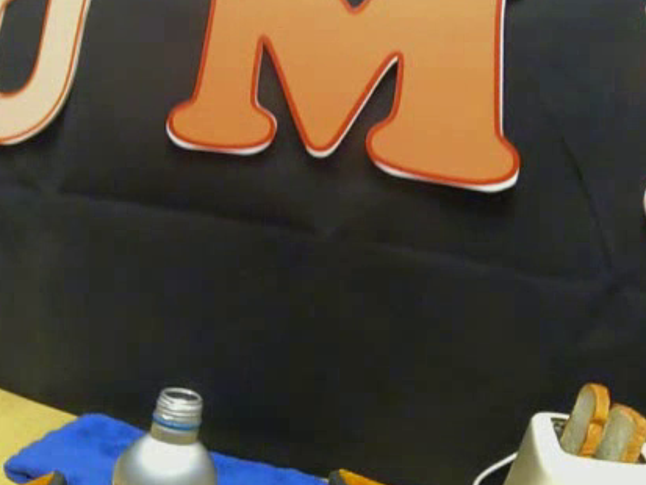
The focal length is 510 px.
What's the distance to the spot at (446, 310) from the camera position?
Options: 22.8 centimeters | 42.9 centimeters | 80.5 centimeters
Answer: 42.9 centimeters
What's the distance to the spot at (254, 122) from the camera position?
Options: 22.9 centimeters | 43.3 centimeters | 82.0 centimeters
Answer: 43.3 centimeters
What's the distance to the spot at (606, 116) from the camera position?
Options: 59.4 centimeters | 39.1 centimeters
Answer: 39.1 centimeters
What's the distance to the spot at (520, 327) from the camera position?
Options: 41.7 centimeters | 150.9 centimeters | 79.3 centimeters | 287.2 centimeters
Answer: 41.7 centimeters
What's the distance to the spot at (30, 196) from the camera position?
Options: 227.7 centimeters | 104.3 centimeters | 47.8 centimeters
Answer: 47.8 centimeters
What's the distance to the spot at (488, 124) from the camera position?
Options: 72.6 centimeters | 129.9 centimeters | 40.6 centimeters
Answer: 40.6 centimeters
